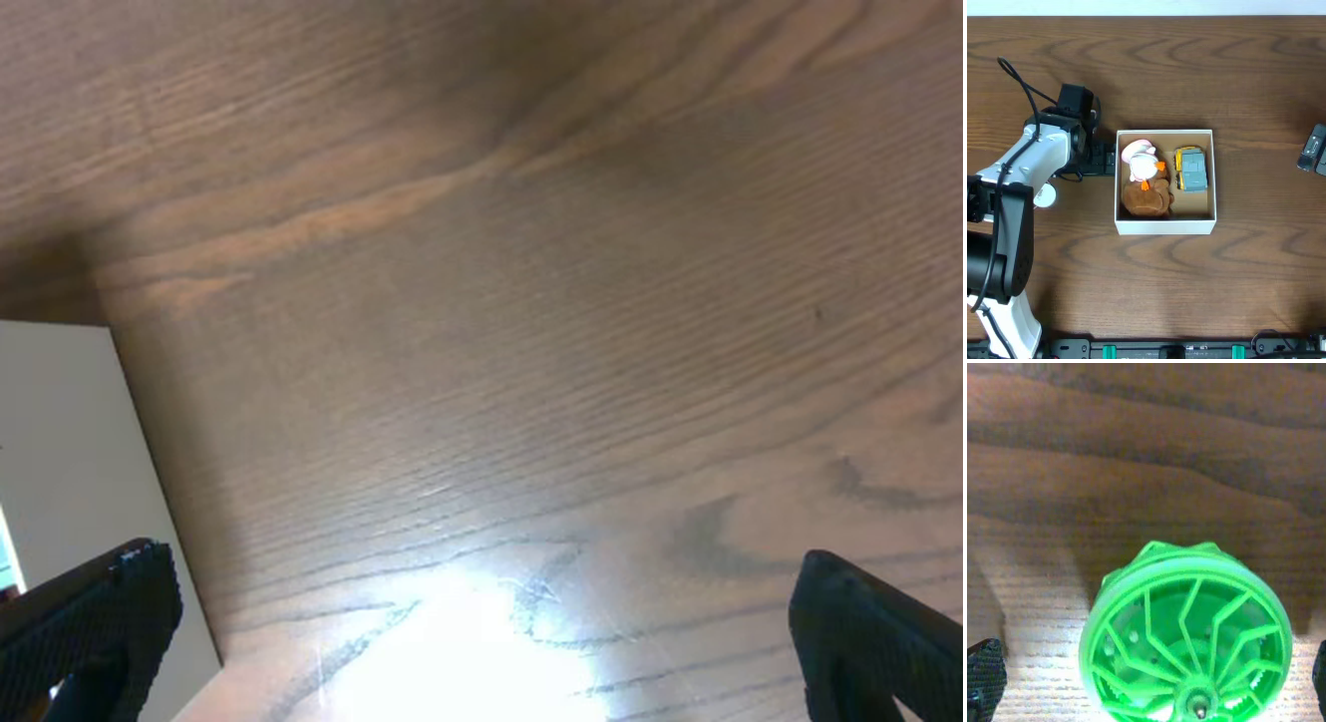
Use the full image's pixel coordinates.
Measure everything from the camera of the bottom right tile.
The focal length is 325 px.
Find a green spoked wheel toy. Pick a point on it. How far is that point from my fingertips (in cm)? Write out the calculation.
Where the fingertips would meet: at (1151, 657), depth ≈ 9.5 cm
Green spoked wheel toy: at (1188, 632), depth ≈ 7.9 cm
Ahead = object depth − fingertip depth = 7.9 − 9.5 = -1.6 cm
Right of the fingertips ≈ 0.9 cm
Down from the fingertips ≈ -1.2 cm
Straight-line distance = √(ahead² + right² + down²) = √((-1.6)² + 0.9² + (-1.2)²) = 2.2 cm
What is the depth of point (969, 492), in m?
0.086
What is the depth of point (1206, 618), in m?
0.080
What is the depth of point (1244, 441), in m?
0.087
